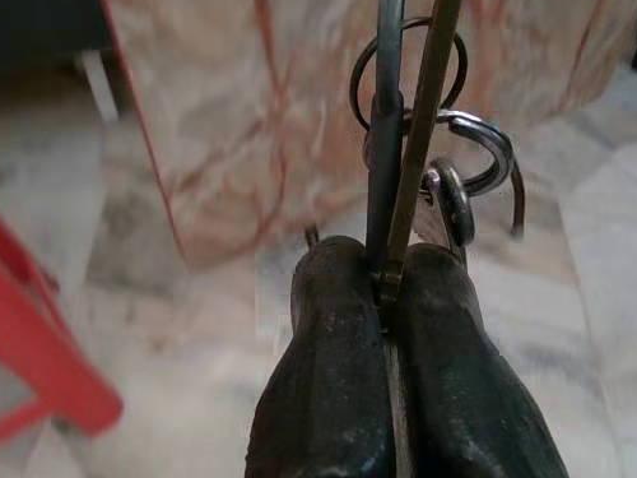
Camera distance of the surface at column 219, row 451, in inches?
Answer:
28.6
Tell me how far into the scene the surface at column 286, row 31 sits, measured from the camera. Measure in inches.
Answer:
20.5
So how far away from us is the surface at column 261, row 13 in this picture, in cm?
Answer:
49.6
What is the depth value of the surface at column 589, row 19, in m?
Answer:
0.790
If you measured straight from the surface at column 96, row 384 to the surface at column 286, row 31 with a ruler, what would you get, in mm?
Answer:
526
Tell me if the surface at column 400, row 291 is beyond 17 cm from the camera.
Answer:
no
